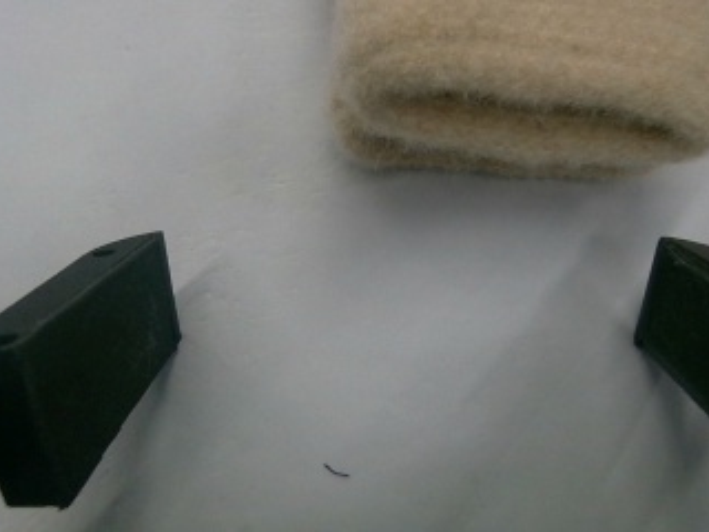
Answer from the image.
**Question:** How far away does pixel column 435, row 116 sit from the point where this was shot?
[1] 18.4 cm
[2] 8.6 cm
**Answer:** 2

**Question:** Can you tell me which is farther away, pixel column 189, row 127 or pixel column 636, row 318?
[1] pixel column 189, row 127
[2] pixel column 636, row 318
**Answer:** 1

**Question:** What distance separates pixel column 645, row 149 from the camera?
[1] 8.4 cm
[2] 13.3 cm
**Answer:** 1

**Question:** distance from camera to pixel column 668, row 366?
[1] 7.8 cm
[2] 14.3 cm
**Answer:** 1

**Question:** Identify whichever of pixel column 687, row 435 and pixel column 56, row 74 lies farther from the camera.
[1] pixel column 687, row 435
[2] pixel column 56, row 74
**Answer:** 2

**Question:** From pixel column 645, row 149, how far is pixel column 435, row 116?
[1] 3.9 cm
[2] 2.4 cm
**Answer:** 1

